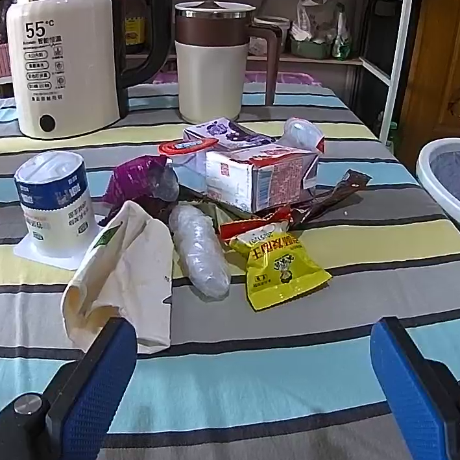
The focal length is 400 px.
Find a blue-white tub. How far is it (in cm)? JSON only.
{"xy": [53, 204], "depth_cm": 23.0}
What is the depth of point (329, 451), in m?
0.156
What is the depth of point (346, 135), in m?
0.448
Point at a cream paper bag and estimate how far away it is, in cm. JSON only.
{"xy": [125, 274], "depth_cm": 22.0}
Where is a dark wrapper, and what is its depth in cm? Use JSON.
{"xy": [329, 197], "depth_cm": 31.0}
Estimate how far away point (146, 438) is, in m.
0.156
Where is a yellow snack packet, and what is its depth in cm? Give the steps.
Location: (279, 267)
Edge pixels: (265, 224), (293, 297)
Apparent size = √((293 − 265)² + (297 − 224)²) = 78 px
Real size ≈ 4.8 cm
Depth = focal length × real size ÷ apparent size = 400 × 4.8 ÷ 78 = 24.6 cm
